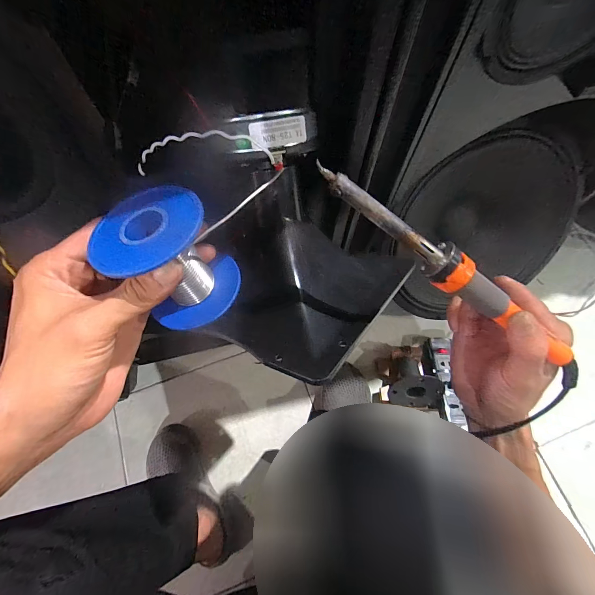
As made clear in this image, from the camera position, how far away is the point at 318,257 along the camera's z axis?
279mm

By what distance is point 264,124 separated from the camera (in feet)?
0.659

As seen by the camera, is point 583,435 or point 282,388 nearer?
point 282,388

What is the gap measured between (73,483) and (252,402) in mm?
360

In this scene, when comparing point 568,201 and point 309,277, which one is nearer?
point 309,277

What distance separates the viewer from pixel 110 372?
0.197 m

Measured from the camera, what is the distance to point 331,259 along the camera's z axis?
0.933ft

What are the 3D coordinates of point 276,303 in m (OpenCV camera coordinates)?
(-0.017, 0.005, 0.256)

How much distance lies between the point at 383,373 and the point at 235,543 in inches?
16.85

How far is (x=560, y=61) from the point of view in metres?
0.303

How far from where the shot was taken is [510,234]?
1.980 feet

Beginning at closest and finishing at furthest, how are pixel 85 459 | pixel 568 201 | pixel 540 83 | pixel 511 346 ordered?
pixel 511 346, pixel 540 83, pixel 568 201, pixel 85 459

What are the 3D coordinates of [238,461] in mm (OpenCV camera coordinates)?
(-120, 331, 636)

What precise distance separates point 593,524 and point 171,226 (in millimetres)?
941

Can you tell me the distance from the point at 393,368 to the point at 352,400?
11.2cm

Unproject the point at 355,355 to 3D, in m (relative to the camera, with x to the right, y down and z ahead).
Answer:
(0.128, 0.128, 0.697)

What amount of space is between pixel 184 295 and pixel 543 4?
375mm

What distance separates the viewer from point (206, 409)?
66.6 centimetres

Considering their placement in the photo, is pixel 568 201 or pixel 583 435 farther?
pixel 583 435

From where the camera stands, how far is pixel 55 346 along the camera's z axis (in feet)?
0.512

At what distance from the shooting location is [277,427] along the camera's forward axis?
0.663 meters

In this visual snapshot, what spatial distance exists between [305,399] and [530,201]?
0.571m

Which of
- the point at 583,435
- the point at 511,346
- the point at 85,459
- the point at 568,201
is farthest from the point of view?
the point at 583,435
